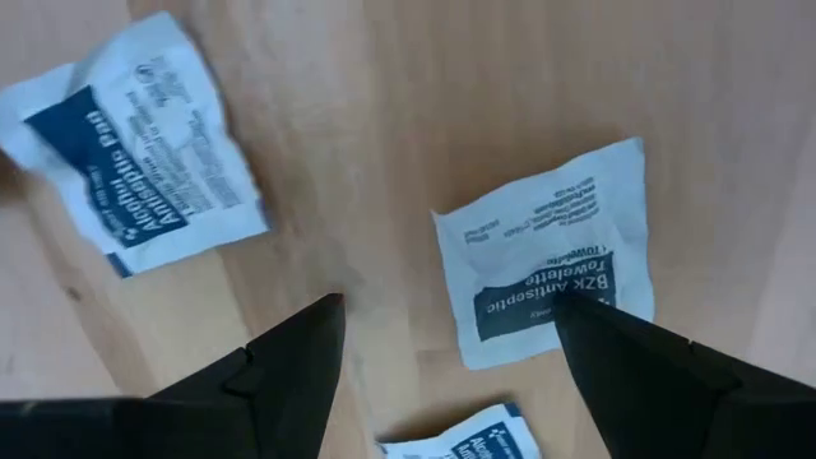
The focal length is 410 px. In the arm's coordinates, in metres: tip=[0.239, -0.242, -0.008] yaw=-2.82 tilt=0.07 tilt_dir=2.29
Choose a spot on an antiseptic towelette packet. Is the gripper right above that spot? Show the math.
Antiseptic towelette packet: at (546, 265)
Where the gripper would land: (449, 305)
Offset right in the picture ≈ 0.021 m
Offset up in the picture ≈ 0.016 m
Picture right, in the arm's axes = (cos(yaw), sin(yaw)) = (cos(-2.82), sin(-2.82)) = (-0.949, -0.316)
Picture up, in the arm's axes = (-sin(yaw), cos(yaw)) = (0.316, -0.949)
Move = offset right * picture right + offset up * picture up = 0.021 * (-0.949, -0.316) + 0.016 * (0.316, -0.949) = (-0.015, -0.022) m
Target = tip + move = (0.239, -0.242) + (-0.015, -0.022) = (0.224, -0.264) m
Length of the move = sqrt((-0.015)^2 + (-0.022)^2) = 0.027 m
Lined up (within 0.02 m)? 0.027 >= 0.02, so no
